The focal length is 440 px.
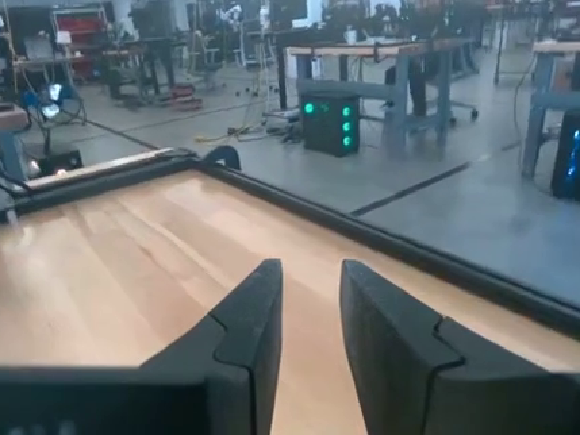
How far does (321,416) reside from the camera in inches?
11.39

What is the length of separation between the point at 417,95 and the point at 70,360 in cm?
375.8

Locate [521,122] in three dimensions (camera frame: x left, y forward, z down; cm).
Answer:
(-195.8, 379.4, -81.0)

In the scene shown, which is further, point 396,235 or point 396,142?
point 396,142

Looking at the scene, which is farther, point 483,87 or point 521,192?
point 483,87

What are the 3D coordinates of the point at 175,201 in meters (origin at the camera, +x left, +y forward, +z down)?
(0.178, 0.671, -0.024)

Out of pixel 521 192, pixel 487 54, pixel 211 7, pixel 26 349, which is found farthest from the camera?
pixel 211 7

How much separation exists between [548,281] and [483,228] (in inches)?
21.09

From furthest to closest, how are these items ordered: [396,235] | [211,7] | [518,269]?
[211,7], [518,269], [396,235]

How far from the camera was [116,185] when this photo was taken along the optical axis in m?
0.75

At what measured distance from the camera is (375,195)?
115.36 inches

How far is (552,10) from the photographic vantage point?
2840 mm

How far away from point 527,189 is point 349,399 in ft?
9.73

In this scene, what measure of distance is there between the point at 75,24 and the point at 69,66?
43.0cm

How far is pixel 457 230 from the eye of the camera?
2403 mm

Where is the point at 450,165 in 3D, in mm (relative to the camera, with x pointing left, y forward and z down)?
(-1217, 3384, -396)

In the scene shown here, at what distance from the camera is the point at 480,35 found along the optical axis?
138.73 inches

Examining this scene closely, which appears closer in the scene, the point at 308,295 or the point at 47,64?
the point at 308,295

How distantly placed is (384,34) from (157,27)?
2.44m

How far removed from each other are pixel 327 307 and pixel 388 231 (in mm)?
138

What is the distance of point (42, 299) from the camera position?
44.1cm

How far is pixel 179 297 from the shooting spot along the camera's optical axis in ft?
1.41

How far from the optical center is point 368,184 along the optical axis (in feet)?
10.26
